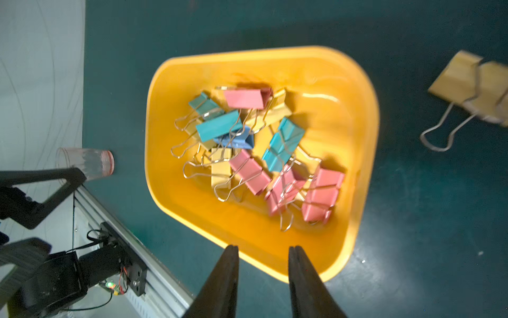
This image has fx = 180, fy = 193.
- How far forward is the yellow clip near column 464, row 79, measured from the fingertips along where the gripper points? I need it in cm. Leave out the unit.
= 7.4
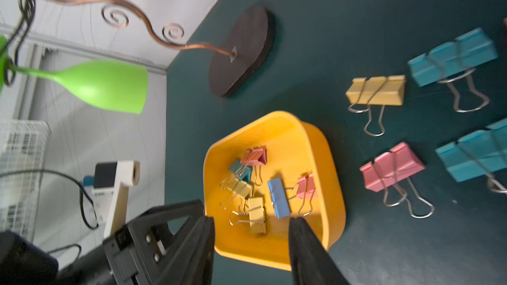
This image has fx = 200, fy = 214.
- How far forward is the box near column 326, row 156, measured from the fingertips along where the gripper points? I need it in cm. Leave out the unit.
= 13.5
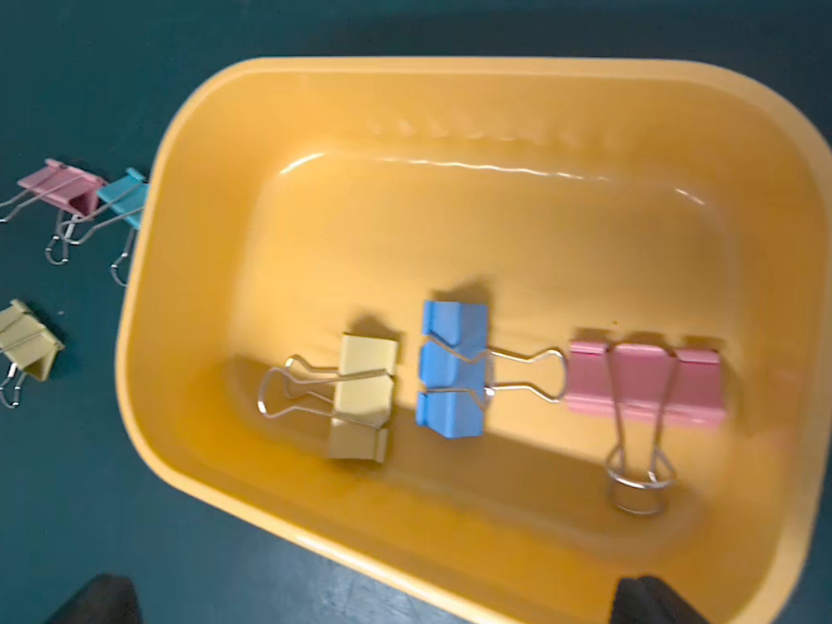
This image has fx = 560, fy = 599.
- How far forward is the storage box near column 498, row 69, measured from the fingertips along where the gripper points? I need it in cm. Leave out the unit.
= 13.9
